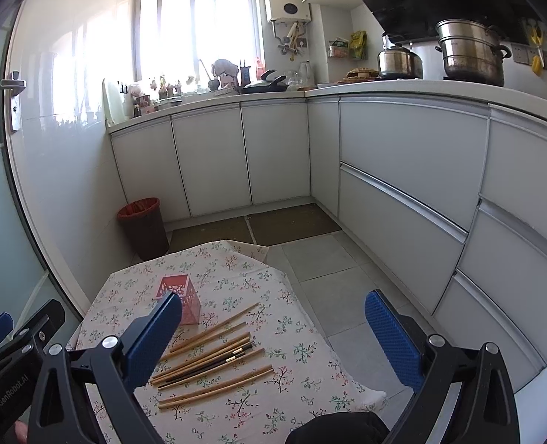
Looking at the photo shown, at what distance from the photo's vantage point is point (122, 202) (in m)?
1.149

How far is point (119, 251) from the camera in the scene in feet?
3.352

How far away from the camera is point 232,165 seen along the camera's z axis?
1308 mm

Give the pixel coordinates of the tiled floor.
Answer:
[333, 277]

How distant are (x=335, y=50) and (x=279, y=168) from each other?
0.976 metres

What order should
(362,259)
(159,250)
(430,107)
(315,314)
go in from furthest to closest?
1. (159,250)
2. (362,259)
3. (315,314)
4. (430,107)

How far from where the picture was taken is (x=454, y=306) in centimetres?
47.1

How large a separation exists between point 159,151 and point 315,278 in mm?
1079

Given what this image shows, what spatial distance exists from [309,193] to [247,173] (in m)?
0.448

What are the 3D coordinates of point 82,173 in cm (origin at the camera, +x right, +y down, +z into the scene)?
(-85.4, -22.7, 73.2)

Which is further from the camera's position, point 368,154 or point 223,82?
point 223,82

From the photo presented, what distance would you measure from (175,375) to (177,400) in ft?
0.184

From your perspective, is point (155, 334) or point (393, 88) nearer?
point (155, 334)

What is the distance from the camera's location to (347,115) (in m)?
0.871

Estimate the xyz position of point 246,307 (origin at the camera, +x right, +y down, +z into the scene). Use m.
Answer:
(-0.063, 0.202, 0.508)

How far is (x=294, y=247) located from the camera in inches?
45.69

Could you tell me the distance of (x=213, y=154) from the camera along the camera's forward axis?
1.250m

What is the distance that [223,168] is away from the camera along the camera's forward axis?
1.302m
